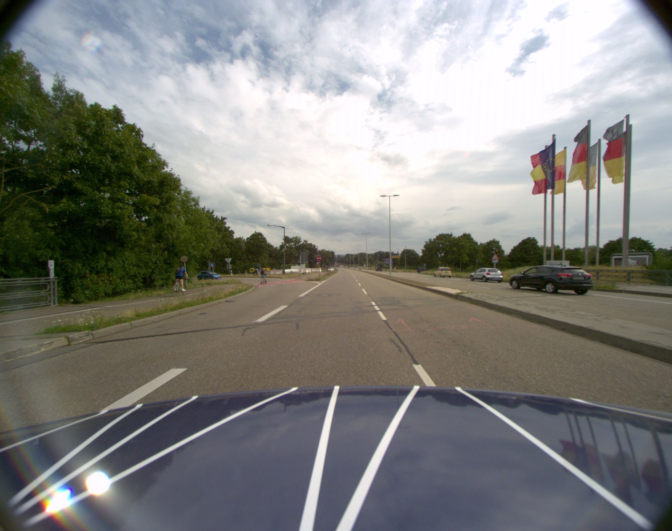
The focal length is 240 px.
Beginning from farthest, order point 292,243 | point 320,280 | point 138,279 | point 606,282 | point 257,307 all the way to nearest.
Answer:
point 292,243
point 320,280
point 138,279
point 606,282
point 257,307

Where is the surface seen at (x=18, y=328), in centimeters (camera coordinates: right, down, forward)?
(-825, 156, 611)

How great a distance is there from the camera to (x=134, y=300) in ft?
39.1

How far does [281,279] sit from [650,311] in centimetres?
2996

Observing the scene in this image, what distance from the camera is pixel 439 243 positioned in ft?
234

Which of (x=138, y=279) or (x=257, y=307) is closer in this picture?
(x=257, y=307)

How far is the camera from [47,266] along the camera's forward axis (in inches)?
336

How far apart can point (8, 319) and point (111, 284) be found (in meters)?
4.48

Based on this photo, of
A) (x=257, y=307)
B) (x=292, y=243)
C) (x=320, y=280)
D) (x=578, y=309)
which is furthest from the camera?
(x=292, y=243)

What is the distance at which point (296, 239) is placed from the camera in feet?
241

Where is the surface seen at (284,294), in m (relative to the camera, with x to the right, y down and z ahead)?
(-3.35, 1.69, 14.99)

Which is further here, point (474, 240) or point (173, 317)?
point (474, 240)

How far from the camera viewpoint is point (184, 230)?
14.8 m

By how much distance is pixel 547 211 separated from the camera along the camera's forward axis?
36225 mm

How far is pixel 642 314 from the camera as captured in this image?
701cm

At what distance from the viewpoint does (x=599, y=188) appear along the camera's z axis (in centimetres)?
3441

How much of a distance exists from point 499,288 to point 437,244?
60.7 m

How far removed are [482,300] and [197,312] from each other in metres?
10.8

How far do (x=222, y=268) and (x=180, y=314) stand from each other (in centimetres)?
5907

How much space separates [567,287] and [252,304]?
1591 cm

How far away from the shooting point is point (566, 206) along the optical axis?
36.8 metres

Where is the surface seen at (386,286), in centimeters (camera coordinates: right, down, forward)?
(328, 123, 1585)

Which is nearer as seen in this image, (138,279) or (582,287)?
(582,287)
